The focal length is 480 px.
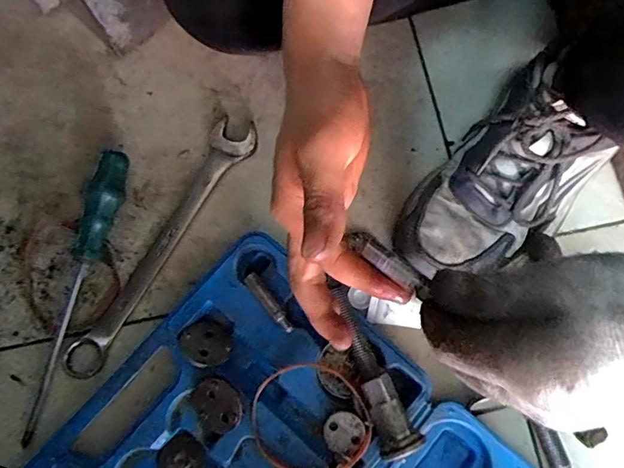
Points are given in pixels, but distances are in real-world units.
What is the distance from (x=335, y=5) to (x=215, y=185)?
8.37 inches

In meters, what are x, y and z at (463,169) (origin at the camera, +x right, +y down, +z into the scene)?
(0.118, -0.050, 0.376)

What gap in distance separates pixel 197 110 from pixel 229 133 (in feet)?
0.131

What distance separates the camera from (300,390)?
380 millimetres

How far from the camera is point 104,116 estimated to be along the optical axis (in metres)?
0.448

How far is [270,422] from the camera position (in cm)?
37.0

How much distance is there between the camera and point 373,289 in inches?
10.14

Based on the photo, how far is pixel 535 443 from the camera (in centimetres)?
38.0

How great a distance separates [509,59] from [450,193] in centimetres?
17.8

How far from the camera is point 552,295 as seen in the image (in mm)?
212

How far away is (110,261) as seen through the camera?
1.368ft

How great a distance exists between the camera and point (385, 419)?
344mm

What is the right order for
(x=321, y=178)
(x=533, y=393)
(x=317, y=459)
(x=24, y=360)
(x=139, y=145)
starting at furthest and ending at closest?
1. (x=139, y=145)
2. (x=24, y=360)
3. (x=317, y=459)
4. (x=321, y=178)
5. (x=533, y=393)

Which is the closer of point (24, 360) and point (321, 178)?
point (321, 178)

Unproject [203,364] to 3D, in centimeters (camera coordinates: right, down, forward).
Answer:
(-8.4, 10.0, 37.3)

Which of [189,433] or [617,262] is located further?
[189,433]

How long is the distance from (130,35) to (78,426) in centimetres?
33.8

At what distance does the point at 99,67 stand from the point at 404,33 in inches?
11.55

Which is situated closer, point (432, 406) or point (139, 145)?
point (432, 406)

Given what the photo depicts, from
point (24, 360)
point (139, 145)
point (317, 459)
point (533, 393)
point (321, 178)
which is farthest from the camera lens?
point (139, 145)

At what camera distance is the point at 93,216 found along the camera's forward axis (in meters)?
0.402

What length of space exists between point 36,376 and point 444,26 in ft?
1.585

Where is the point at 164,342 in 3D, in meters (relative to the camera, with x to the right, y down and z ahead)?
(-0.116, 0.085, 0.380)
